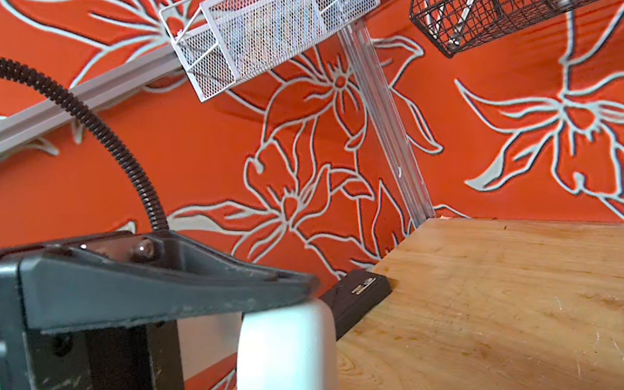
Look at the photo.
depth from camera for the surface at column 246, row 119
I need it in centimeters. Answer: 68.7 centimeters
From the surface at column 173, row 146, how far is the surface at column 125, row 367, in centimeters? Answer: 50.6 centimeters
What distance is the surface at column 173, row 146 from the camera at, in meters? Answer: 0.628 meters
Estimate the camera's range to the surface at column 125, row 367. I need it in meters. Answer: 0.155 meters
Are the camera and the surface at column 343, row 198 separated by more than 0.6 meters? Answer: yes
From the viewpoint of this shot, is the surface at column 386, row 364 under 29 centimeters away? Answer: no
